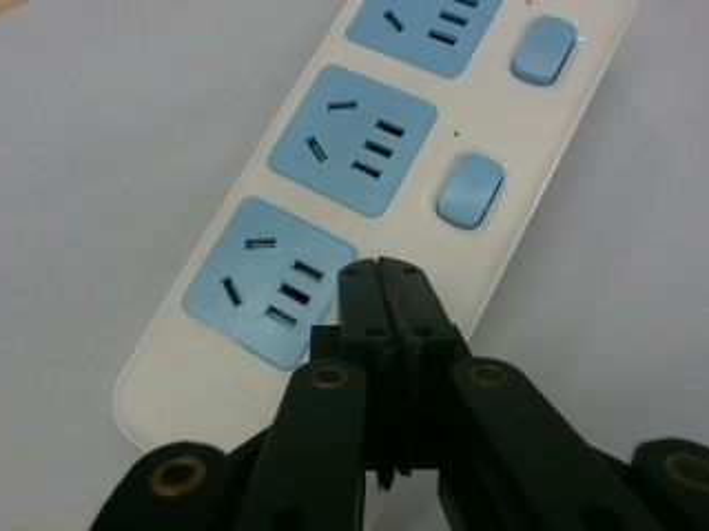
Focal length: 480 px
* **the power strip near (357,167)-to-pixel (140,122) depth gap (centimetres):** 5
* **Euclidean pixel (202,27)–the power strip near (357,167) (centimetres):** 10
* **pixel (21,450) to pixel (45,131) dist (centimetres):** 11
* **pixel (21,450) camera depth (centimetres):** 14
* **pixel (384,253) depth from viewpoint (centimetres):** 12
